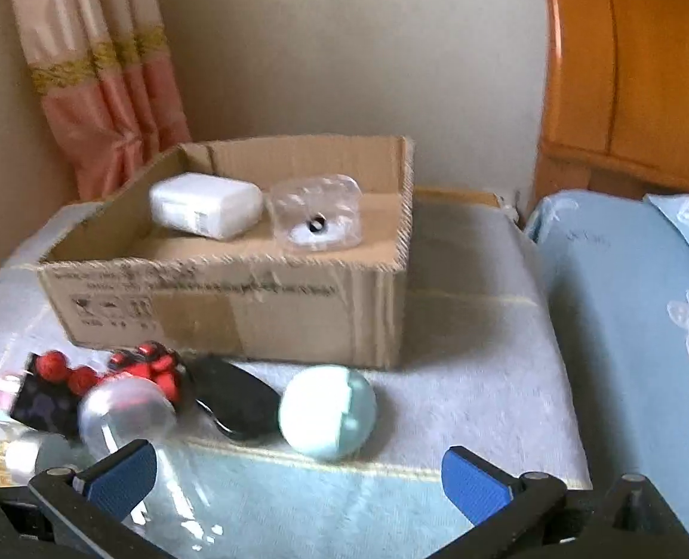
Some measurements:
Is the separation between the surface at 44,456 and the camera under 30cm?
Yes.
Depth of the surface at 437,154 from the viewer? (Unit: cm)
Around 94.4cm.
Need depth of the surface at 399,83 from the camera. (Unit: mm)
Around 869mm.
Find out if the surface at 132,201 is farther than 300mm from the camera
Yes.
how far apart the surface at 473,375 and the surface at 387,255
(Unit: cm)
Around 11.7cm.
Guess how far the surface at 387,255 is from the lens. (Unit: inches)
Around 13.5in.
